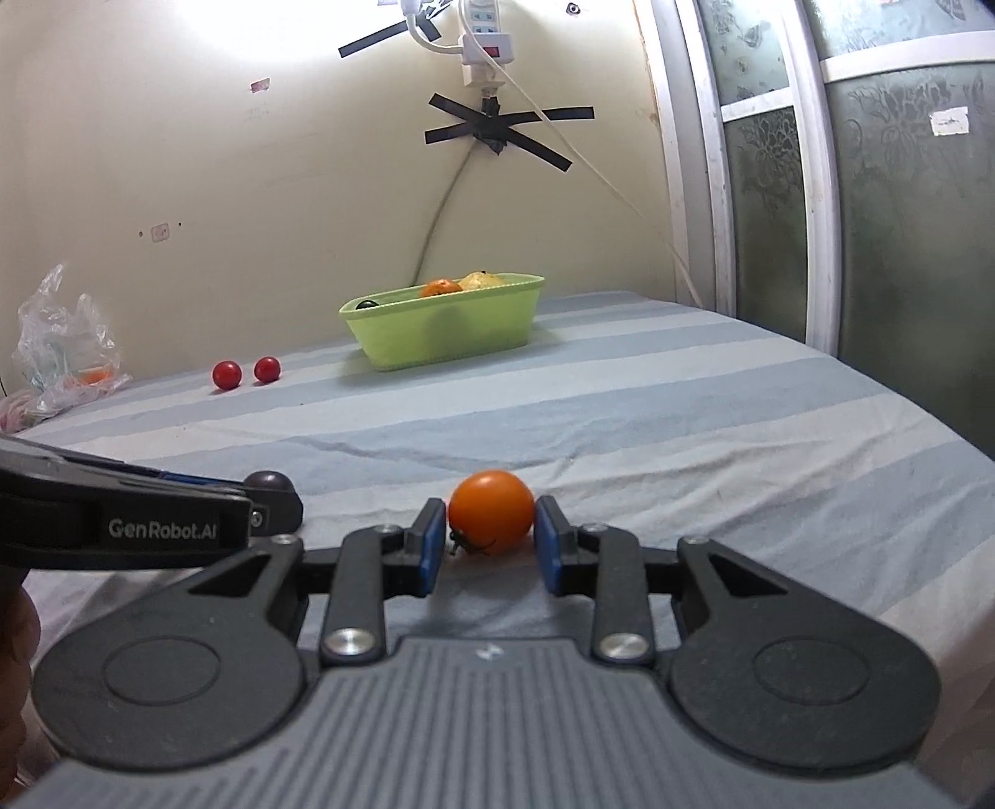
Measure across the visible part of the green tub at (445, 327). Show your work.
True span ~ 14.7 cm
Edges: (355, 336), (537, 303)
Span in the image = sqrt((537 - 355)**2 + (336 - 303)**2) = 185 px
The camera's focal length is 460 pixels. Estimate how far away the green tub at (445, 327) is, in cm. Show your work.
Distance = focal length * true span / span in the image = 460 * 14.7 / 185 = 36.6 cm
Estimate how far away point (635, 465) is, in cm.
18.7
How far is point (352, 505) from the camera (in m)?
0.188
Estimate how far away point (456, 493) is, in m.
0.137
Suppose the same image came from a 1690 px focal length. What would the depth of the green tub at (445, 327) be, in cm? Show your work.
Distance = focal length * true span / span in the image = 1690 * 14.7 / 185 = 134.3 cm
